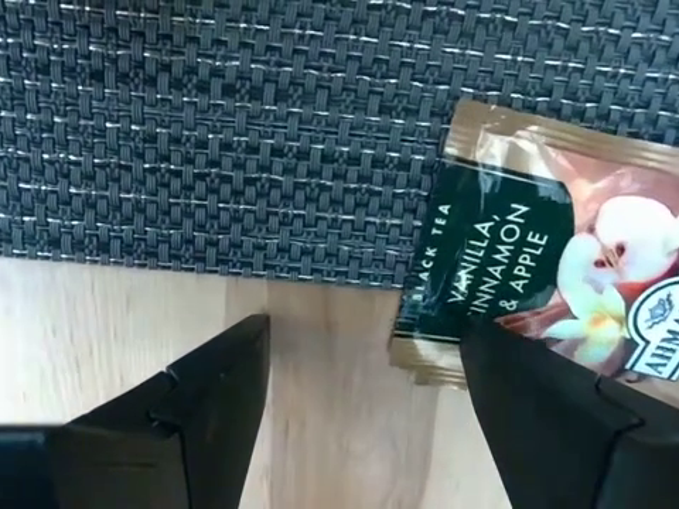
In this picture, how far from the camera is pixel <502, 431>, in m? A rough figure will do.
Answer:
Around 0.09m
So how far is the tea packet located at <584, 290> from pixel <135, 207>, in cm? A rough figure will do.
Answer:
Around 10cm
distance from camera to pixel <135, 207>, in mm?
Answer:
Around 92mm
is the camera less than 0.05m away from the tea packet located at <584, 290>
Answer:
Nope
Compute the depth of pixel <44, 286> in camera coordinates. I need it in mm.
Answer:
Around 94mm
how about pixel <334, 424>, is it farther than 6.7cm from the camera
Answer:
Yep
